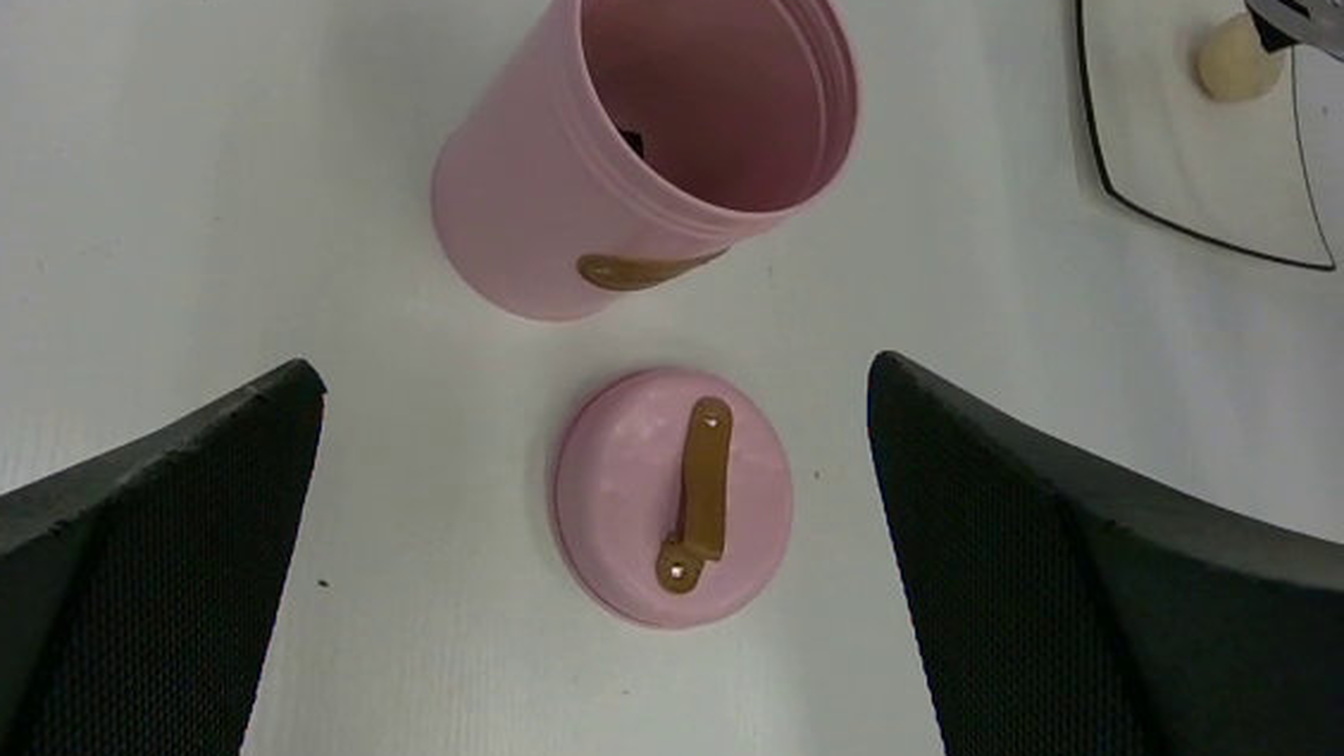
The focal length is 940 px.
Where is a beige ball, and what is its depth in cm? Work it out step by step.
Location: (1235, 70)
Opposite edges: (1212, 35), (1260, 94)
Apparent size = sqrt((1260 - 1212)^2 + (94 - 35)^2) = 76 px
True size: about 5.0 cm
Distance = focal length * true size / apparent size = 940 * 5.0 / 76 = 61.8 cm
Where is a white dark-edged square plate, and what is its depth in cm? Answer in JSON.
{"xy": [1214, 170], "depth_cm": 62.8}
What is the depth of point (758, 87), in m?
0.346
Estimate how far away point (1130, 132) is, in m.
0.601
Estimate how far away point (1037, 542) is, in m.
0.090
